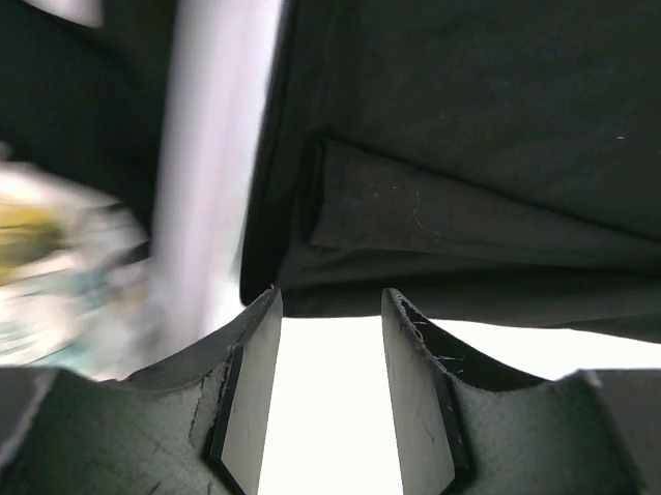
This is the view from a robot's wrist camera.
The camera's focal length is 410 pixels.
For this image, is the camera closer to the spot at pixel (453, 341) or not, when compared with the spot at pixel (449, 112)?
yes
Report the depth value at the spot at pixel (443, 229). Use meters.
0.25
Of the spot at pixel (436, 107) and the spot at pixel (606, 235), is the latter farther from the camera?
yes
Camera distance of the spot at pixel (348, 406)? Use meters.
0.32
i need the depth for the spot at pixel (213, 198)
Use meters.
0.23
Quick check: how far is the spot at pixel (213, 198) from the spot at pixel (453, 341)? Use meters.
0.18
